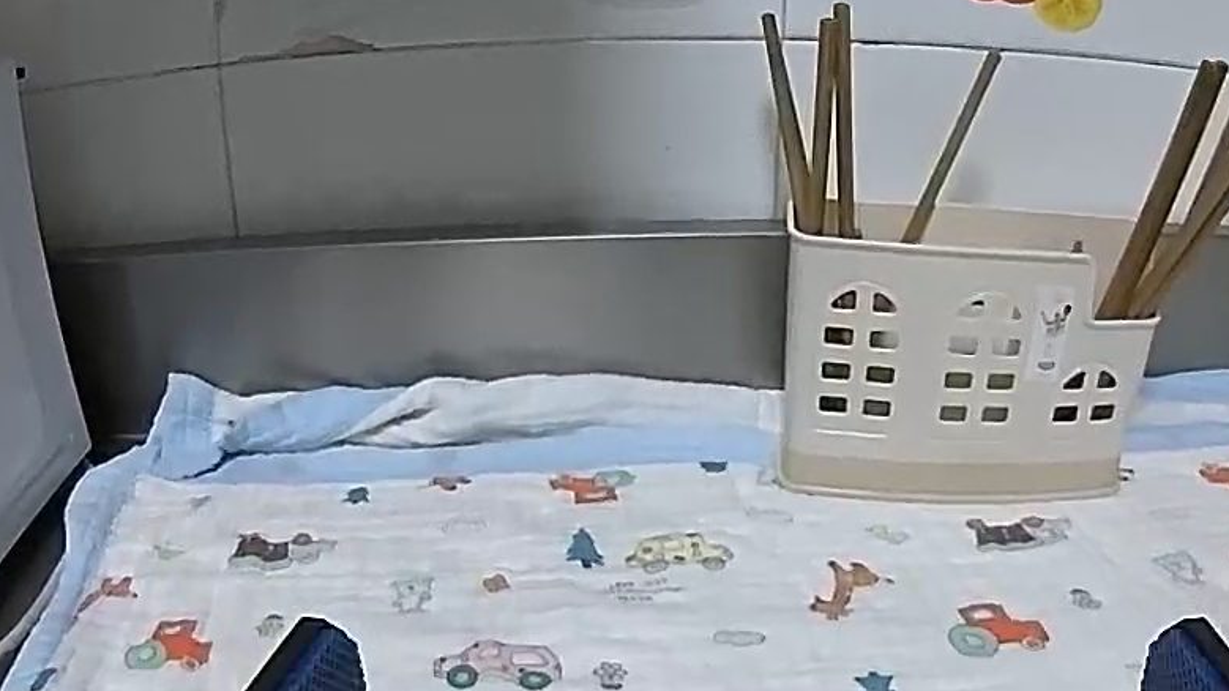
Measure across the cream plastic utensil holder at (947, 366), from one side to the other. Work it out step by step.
True size ≈ 15.7 cm
Opposite edges: (963, 500), (975, 208)
Size in the image = √((975 − 963)² + (500 − 208)²) = 292 px
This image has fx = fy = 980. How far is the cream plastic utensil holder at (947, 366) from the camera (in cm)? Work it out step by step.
Depth = focal length × true size / size in the image = 980 × 15.7 / 292 = 52.7 cm
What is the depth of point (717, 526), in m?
0.484
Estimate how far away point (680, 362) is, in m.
0.576
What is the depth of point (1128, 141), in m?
0.591
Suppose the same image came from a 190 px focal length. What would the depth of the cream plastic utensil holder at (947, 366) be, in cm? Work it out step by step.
Depth = focal length × true size / size in the image = 190 × 15.7 / 292 = 10.2 cm
